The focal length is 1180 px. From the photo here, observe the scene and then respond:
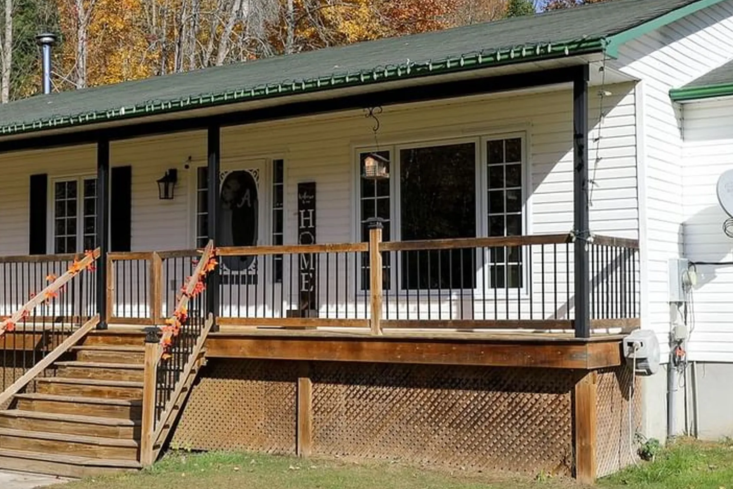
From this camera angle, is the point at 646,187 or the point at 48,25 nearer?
the point at 646,187

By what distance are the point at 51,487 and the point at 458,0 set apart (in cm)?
2930

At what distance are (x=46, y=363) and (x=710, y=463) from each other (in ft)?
23.1

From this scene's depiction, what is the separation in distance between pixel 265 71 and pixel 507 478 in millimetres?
6621

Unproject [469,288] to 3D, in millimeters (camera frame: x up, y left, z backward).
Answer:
(-465, -1093, -12847)

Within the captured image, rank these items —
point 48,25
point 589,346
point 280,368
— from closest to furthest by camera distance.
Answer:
point 589,346, point 280,368, point 48,25

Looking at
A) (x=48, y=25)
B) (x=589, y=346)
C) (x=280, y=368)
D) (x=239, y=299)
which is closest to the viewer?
(x=589, y=346)

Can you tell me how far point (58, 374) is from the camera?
13.2 m

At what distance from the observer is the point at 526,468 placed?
1098 cm

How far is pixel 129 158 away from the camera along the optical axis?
53.5 feet

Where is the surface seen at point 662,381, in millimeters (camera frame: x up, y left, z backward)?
(-1418, -3075, -12748)

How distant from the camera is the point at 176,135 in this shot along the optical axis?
15.4m

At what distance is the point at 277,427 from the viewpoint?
40.9 feet

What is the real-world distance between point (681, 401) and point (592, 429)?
2833 millimetres

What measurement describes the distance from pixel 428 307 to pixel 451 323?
331 mm

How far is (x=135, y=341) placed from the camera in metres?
13.7

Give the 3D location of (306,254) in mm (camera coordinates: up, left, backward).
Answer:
(-111, 715, -13950)

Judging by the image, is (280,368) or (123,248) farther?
(123,248)

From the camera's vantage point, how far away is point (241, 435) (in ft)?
41.7

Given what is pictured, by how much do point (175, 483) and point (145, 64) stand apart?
2176cm

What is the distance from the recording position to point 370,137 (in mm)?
13834

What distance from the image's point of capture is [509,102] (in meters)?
12.8
